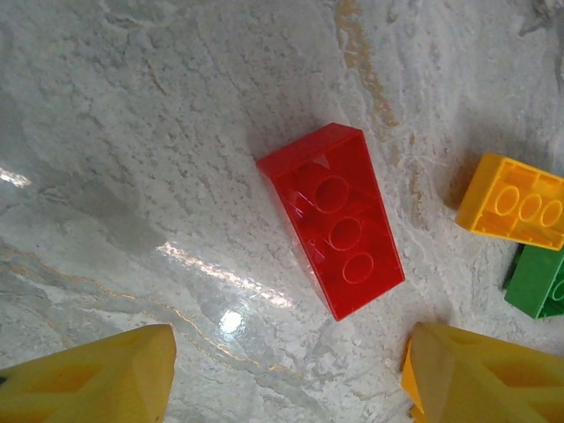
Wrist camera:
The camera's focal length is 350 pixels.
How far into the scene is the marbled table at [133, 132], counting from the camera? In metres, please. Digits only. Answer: 0.106
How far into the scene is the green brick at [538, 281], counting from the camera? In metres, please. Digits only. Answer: 0.177
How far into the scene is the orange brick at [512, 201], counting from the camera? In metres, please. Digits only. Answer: 0.142
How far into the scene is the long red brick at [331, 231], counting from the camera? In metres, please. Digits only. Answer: 0.118
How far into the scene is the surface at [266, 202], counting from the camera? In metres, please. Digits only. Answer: 0.128
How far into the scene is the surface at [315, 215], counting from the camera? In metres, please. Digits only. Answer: 0.116
